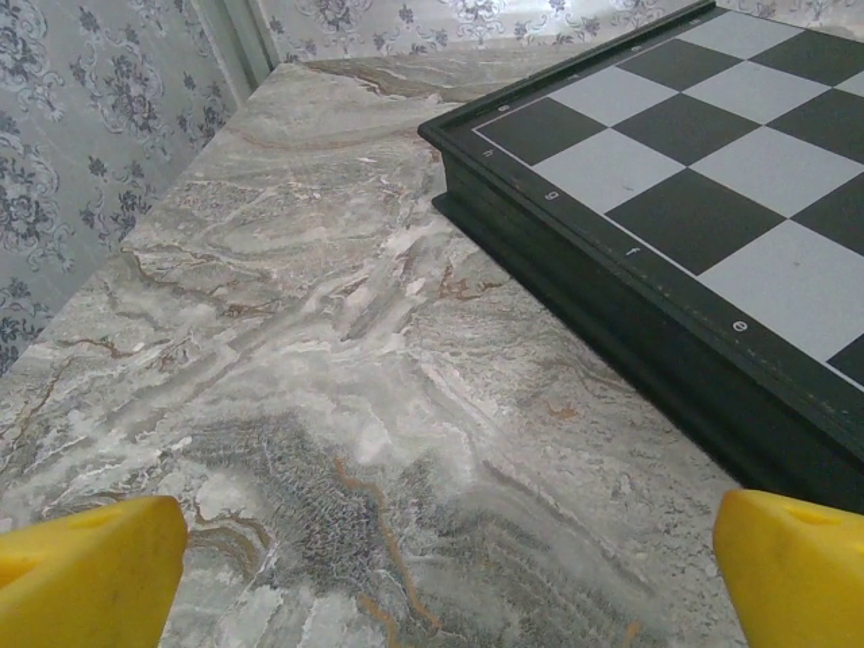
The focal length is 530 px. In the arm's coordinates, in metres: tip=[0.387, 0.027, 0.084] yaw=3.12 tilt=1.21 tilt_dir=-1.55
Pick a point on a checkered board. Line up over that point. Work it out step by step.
Checkered board: pixel (697, 149)
Going straight down, the gripper lands at: (477, 627)
Offset right in the image ≈ 0.092 m
Offset up in the image ≈ 0.144 m
Image right, in the arm's axes = (cos(yaw), sin(yaw)) = (cos(3.12), sin(3.12)) = (-1.000, 0.022)
Image up, in the arm's axes = (-sin(yaw), cos(yaw)) = (-0.022, -1.000)
Move = offset right × image right + offset up × image up = 0.092 × (-1.000, 0.022) + 0.144 × (-0.022, -1.000) = (-0.095, -0.142) m
Target = tip + move = (0.387, 0.027) + (-0.095, -0.142) = (0.292, -0.115) m
Distance to move = √((-0.095)² + (-0.142)²) = 0.171 m
Lined up before moving (within 0.02 m)? 0.171 ≥ 0.02, so no
